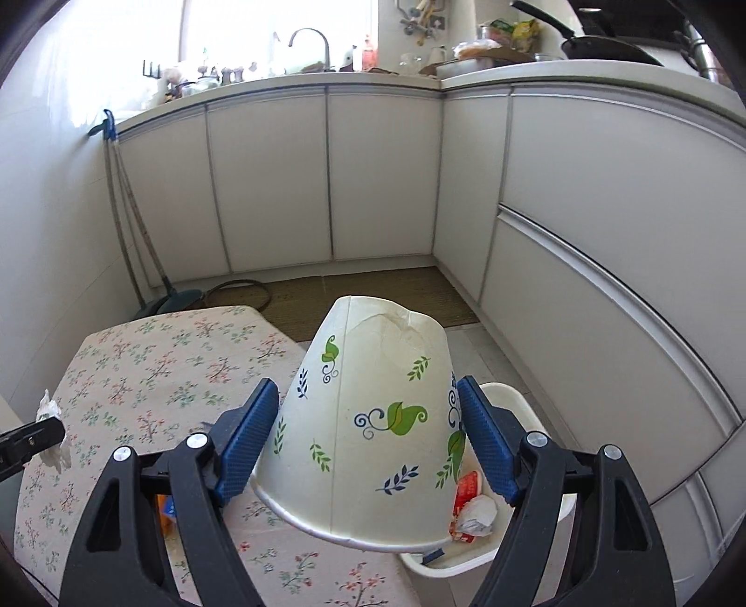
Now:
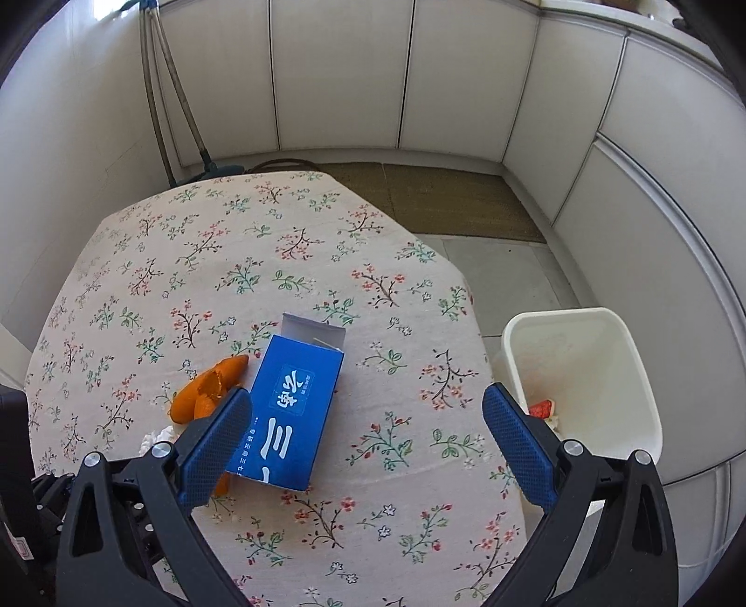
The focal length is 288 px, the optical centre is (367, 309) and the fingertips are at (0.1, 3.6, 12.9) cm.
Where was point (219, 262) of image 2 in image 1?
[168, 384]
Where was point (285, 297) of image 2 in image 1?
[210, 410]
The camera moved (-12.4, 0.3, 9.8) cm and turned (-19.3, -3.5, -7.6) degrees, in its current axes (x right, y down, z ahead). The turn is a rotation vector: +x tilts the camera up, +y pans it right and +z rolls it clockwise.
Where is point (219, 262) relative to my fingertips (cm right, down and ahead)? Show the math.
Match in image 1: (168, 384)
Lens distortion: too large to triangulate
Estimated depth ≈ 29.6 cm
Right of the camera ≈ -16.9 cm
Down from the camera ≈ -5.4 cm
From the fingertips = (right, down, depth) - fingertips = (-16.9, -5.4, 29.6) - (0.1, 3.6, 12.9) = (-17.0, -9.0, 16.7) cm
Would the fingertips close on that exact spot? no
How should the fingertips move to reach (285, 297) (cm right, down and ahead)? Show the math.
Match in image 1: (210, 410)
Lens distortion: too large to triangulate
Estimated depth ≈ 27.9 cm
Right of the camera ≈ -8.2 cm
Down from the camera ≈ -1.1 cm
From the fingertips = (right, down, depth) - fingertips = (-8.2, -1.1, 27.9) - (0.1, 3.6, 12.9) = (-8.3, -4.7, 15.0) cm
Would the fingertips close on that exact spot? no
